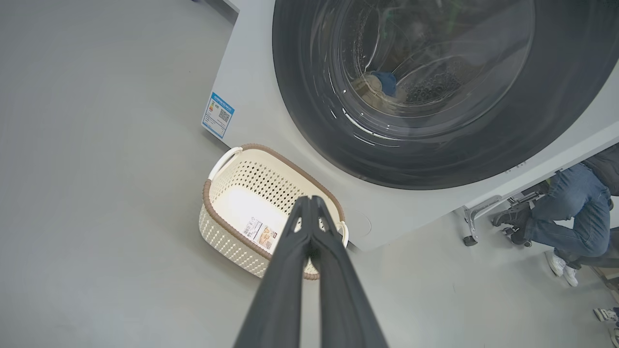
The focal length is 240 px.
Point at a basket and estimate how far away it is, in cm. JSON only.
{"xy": [257, 182], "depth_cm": 58.6}
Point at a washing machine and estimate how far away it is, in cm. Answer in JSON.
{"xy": [431, 100], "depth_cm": 44.1}
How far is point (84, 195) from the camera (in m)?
0.410
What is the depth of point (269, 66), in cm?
45.8
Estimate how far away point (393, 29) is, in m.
0.411
